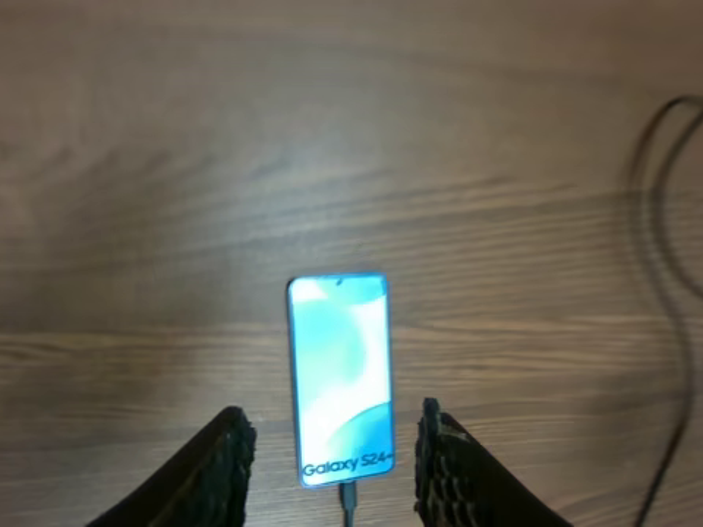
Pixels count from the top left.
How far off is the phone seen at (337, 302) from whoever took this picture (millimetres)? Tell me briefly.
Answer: The phone seen at (337, 302) sits 354 millimetres from the camera.
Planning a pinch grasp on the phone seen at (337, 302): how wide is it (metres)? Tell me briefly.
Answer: In reality, the phone seen at (337, 302) is 0.074 metres wide.
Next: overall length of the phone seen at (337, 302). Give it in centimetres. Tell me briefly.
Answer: Measured end to end, the phone seen at (337, 302) is approximately 15.6 centimetres.
